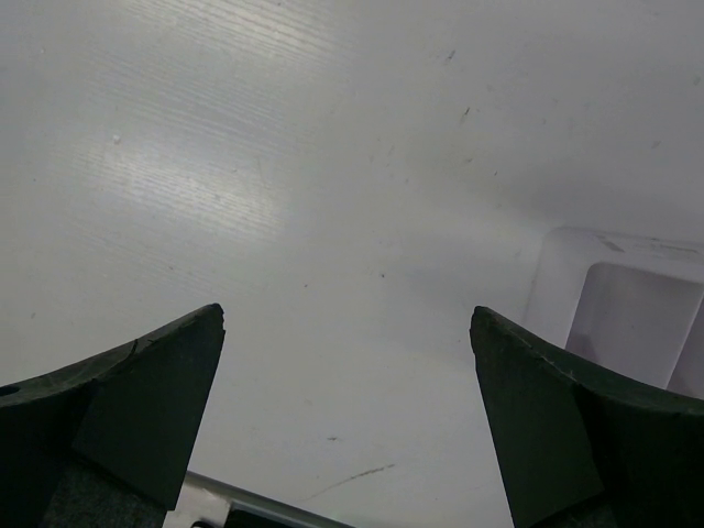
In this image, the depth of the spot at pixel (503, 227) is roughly 29.5 centimetres.
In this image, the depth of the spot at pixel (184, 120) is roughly 29.3 centimetres.
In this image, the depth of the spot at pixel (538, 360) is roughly 9.4 centimetres.
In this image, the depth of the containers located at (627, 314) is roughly 25.8 centimetres.
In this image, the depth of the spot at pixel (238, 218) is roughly 31.2 centimetres.
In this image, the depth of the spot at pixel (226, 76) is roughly 28.1 centimetres.
